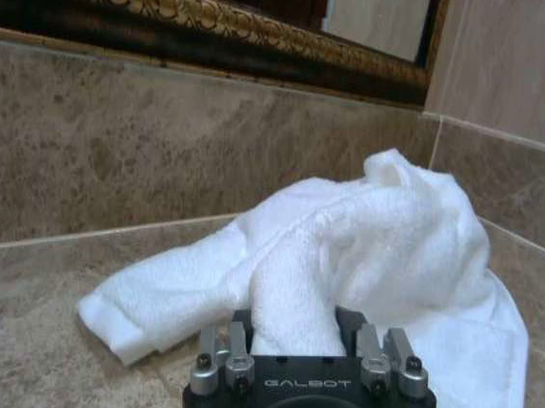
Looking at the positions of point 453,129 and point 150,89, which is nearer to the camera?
point 150,89

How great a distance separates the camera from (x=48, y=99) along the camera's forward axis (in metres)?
0.240

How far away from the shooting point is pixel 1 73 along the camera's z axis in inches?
8.61

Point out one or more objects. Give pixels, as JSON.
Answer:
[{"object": "towel", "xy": [374, 232]}]

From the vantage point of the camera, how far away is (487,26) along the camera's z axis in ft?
1.731

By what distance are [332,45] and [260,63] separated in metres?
0.104

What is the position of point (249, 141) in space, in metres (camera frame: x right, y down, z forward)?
(-0.026, -0.051, 0.348)

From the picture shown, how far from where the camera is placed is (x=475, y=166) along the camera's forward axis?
0.529 meters

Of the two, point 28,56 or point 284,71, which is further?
point 284,71

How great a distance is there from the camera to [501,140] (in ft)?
1.638

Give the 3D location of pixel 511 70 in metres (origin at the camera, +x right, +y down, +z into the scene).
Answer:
(0.390, -0.163, 0.503)

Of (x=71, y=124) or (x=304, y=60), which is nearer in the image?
(x=71, y=124)

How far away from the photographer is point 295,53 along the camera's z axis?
1.168 feet

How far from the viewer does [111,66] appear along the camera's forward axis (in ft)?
0.852

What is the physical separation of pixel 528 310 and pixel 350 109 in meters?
0.261

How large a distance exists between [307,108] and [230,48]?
11.3 centimetres

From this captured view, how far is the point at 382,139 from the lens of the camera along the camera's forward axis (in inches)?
17.82
